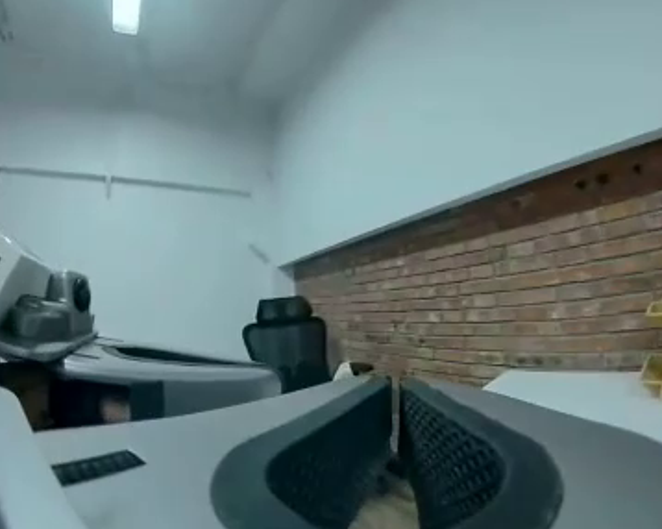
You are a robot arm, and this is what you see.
Question: For this image, is point 344,235 less than 10 ft away from the camera? (yes/no)
Answer: yes

Question: For this image, is point 376,332 less than 9 ft away from the camera? (yes/no)
Answer: yes

Question: For this image, is point 169,156 less than 3 ft away from the camera? (yes/no)
Answer: no

Question: For this image, is point 622,233 less than 0.9 ft away from the camera? (yes/no)
Answer: no

